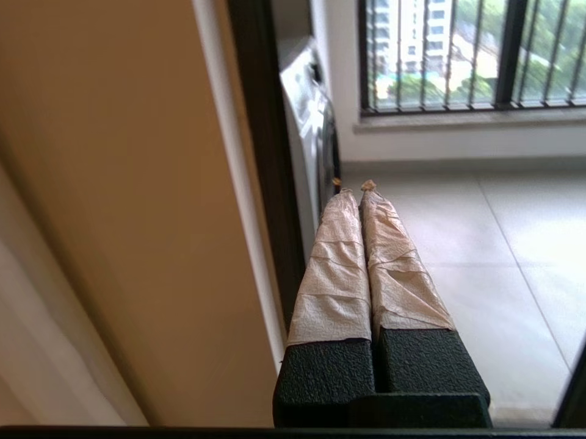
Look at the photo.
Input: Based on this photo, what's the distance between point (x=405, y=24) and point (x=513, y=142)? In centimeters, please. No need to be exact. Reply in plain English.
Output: The straight-line distance between point (x=405, y=24) and point (x=513, y=142) is 91 centimeters.
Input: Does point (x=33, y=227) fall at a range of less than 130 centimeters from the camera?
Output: Yes
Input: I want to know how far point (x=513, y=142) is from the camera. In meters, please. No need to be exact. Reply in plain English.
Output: Relative to the camera, point (x=513, y=142) sits at a depth of 2.18 meters.
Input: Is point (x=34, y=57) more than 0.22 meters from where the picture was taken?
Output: Yes
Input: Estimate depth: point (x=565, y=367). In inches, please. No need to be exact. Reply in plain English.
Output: From the lens, point (x=565, y=367) is about 44 inches away.
